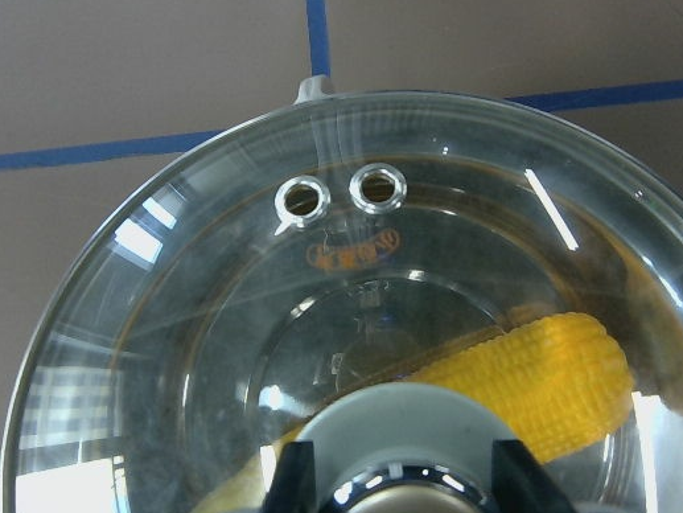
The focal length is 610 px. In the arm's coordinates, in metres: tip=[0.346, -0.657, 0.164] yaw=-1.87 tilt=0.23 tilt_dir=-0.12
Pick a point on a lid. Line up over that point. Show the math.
Lid: at (346, 234)
Going straight down, the gripper lands at: (403, 472)
Gap right in the image ≈ -0.019 m
Gap up in the image ≈ 0.077 m
Image right, in the arm's axes = (cos(yaw), sin(yaw)) = (cos(-1.87), sin(-1.87)) = (-0.295, -0.956)
Image up, in the arm's axes = (-sin(yaw), cos(yaw)) = (0.956, -0.295)
Move = gap right * image right + gap up * image up = -0.019 * (-0.295, -0.956) + 0.077 * (0.956, -0.295) = (0.079, -0.005) m
Goal = tip + move = (0.346, -0.657) + (0.079, -0.005) = (0.425, -0.662) m
Distance to move = sqrt(0.079^2 + (-0.005)^2) = 0.079 m
Lined up already (within 0.02 m)? 0.079 >= 0.02, so no
